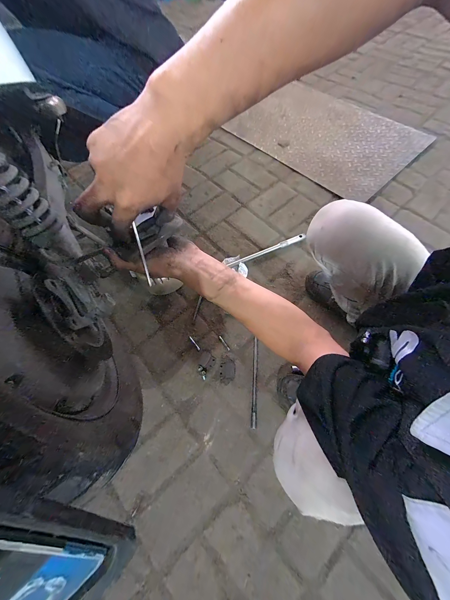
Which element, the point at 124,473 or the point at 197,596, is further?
the point at 124,473

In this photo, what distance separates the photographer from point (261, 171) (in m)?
0.933

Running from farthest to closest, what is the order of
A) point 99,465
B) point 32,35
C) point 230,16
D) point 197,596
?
point 32,35
point 197,596
point 99,465
point 230,16

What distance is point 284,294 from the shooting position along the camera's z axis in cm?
68.4

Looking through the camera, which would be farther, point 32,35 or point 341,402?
point 32,35

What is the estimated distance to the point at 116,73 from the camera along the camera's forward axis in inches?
24.02

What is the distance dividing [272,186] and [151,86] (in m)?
0.834

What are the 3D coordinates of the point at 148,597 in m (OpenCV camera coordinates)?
(-0.162, 0.626, 0.440)

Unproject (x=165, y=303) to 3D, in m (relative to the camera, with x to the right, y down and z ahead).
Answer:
(-0.196, 0.010, 0.686)

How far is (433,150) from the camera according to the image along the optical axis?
0.907m

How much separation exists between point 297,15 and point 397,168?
1055mm

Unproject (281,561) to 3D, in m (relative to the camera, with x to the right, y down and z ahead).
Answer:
(0.119, 0.553, 0.441)

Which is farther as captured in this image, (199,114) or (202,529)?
(202,529)

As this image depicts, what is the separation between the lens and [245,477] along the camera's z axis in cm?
50.0

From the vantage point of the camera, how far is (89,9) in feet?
1.764

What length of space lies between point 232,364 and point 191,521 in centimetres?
34.6

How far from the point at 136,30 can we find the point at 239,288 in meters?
0.842

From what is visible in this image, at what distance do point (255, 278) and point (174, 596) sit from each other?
0.750 m

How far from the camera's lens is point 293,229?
786mm

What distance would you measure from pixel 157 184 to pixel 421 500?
308 mm

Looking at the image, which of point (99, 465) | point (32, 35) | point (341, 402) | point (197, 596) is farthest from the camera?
point (32, 35)

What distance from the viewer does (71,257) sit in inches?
12.38

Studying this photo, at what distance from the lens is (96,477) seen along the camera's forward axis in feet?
0.808
